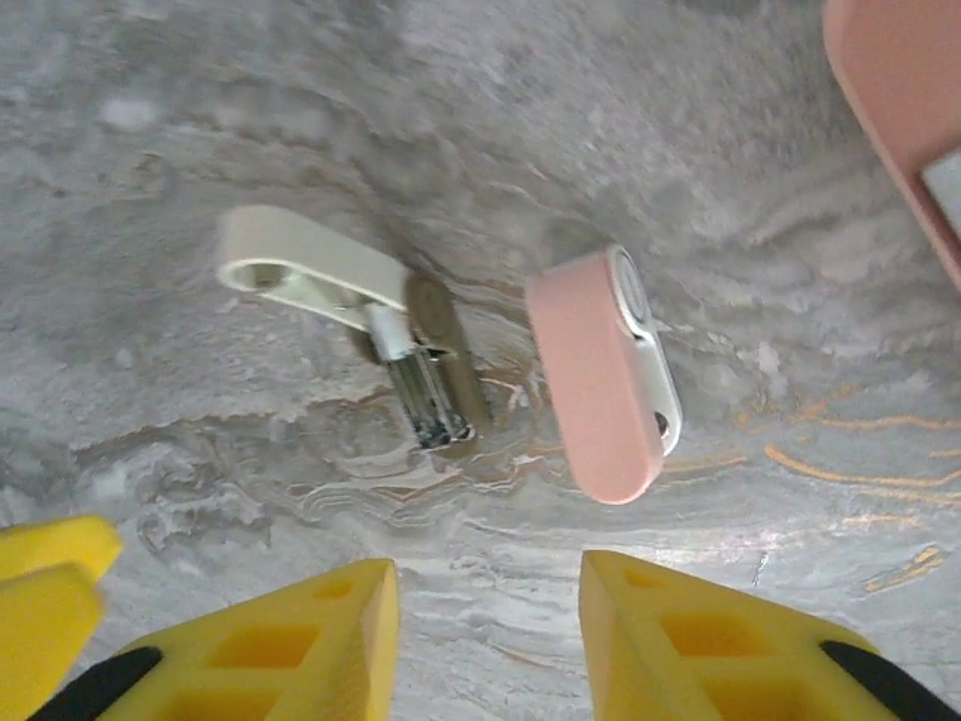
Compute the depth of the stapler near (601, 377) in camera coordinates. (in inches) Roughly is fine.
6 in
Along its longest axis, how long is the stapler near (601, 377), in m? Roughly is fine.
0.06 m
